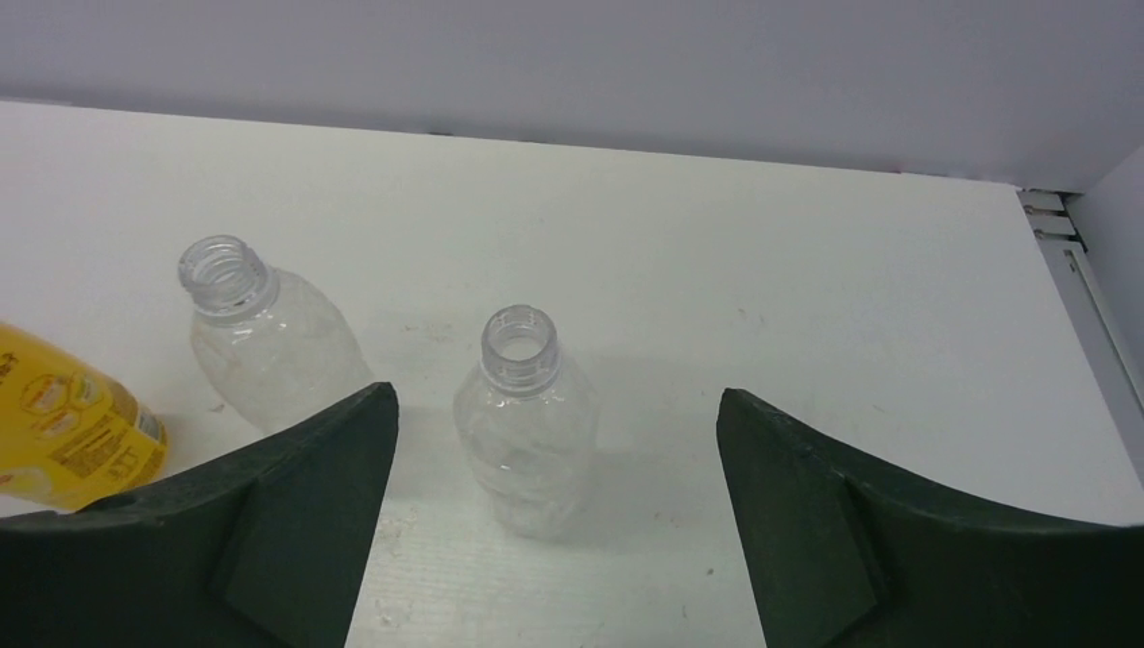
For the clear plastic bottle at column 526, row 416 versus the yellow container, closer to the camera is the clear plastic bottle.
